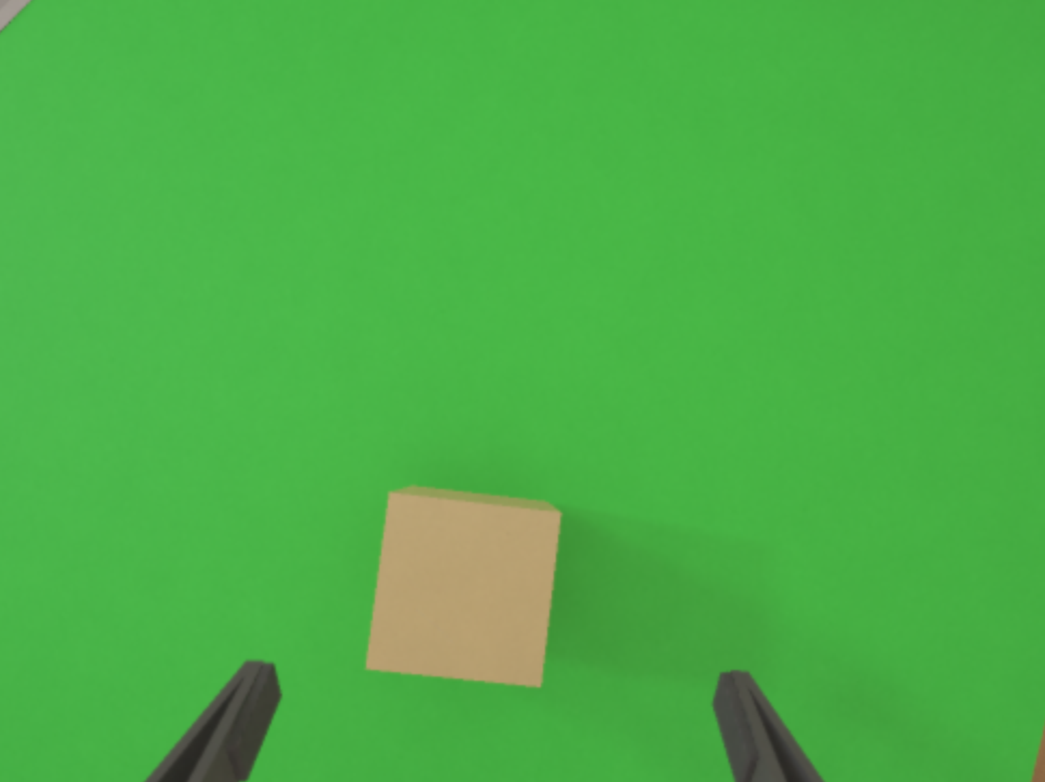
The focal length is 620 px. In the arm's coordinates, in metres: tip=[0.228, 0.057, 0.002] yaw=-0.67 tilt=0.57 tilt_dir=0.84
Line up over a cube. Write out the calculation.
Cube: pixel (464, 587)
Spot straight below the gripper: (497, 619)
Gap right in the image ≈ -0.008 m
Gap up in the image ≈ 0.009 m
Image right, in the arm's axes = (cos(yaw), sin(yaw)) = (cos(-0.67), sin(-0.67)) = (0.784, -0.621)
Image up, in the arm's axes = (-sin(yaw), cos(yaw)) = (0.621, 0.784)
Move = gap right * image right + gap up * image up = -0.008 * (0.784, -0.621) + 0.009 * (0.621, 0.784) = (-0.001, 0.012) m
Goal = tip + move = (0.228, 0.057) + (-0.001, 0.012) = (0.227, 0.069) m
Distance to move = sqrt((-0.001)^2 + 0.012^2) = 0.012 m
Already lined up (within 0.02 m)? 0.012 < 0.02, so yes
